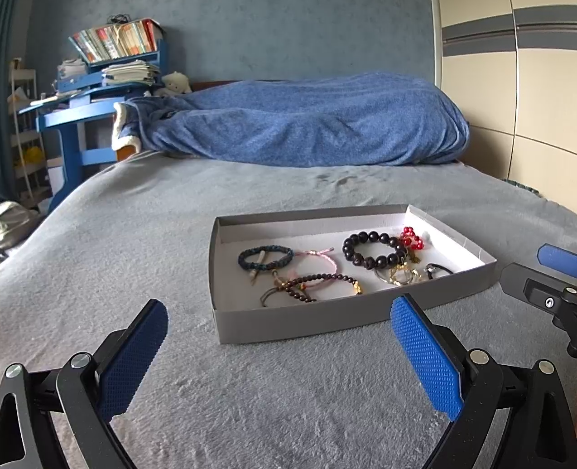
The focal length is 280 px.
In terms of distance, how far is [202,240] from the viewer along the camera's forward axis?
37.0cm

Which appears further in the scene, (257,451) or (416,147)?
(416,147)

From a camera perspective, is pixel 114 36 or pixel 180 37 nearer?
pixel 114 36

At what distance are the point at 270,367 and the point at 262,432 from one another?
5.4 cm

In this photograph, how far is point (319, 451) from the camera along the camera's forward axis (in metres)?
0.125

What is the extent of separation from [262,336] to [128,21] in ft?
6.375

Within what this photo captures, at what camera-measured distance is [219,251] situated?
32.6cm

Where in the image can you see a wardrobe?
[552, 82]

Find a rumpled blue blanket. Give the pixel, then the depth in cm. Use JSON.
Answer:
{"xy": [303, 123], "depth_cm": 92.8}

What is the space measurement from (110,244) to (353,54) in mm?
1833

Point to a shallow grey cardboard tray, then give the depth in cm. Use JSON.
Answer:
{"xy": [303, 324], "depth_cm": 20.3}

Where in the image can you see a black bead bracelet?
(373, 249)

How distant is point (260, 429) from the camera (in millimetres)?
138

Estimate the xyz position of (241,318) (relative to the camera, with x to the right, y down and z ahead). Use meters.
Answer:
(-0.033, 0.059, 0.189)

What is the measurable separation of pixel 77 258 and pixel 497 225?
0.695 m

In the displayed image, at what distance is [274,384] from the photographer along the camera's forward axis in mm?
171

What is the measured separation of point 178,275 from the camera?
0.941 ft

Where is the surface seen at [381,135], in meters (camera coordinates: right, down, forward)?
(0.341, -0.357, 0.931)

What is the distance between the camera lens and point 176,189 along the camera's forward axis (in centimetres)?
58.1

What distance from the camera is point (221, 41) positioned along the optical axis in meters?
1.394

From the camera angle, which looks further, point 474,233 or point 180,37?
point 180,37
